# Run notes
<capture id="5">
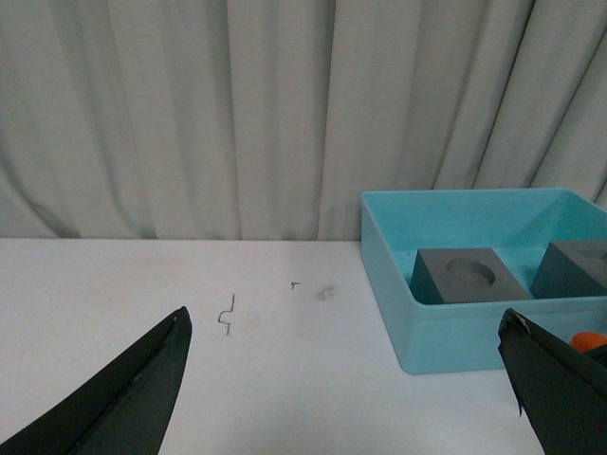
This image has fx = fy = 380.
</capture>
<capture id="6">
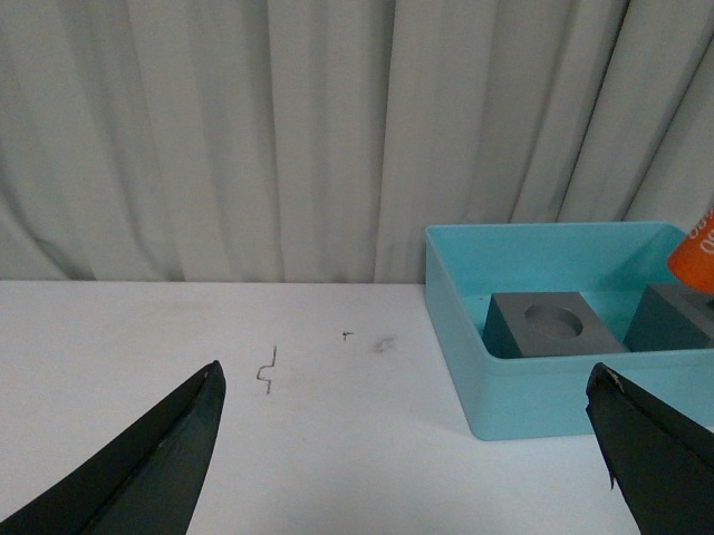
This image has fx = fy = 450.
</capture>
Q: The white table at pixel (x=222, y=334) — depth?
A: 51.3 centimetres
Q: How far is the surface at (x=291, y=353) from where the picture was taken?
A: 48.9 centimetres
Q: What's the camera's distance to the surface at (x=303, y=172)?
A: 50.7 centimetres
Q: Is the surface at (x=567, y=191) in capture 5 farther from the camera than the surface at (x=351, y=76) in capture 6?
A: Yep
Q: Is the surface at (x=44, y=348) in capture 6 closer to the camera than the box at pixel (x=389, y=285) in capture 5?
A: Nope
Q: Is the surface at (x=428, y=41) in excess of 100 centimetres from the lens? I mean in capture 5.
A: Nope
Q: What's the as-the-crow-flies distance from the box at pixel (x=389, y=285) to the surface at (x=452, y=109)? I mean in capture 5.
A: 25.9 centimetres
